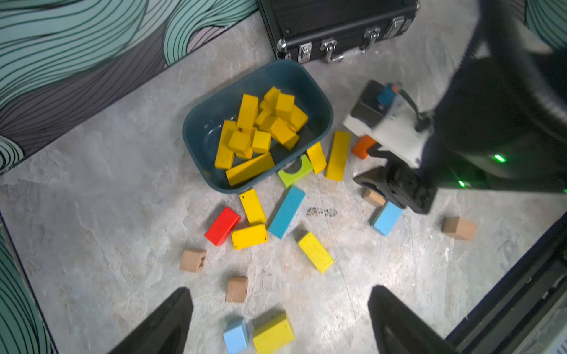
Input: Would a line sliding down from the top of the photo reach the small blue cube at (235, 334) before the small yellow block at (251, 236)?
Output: no
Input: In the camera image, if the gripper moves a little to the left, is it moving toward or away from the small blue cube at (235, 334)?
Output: toward
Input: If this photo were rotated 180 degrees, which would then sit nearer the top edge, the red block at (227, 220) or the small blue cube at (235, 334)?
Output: the small blue cube
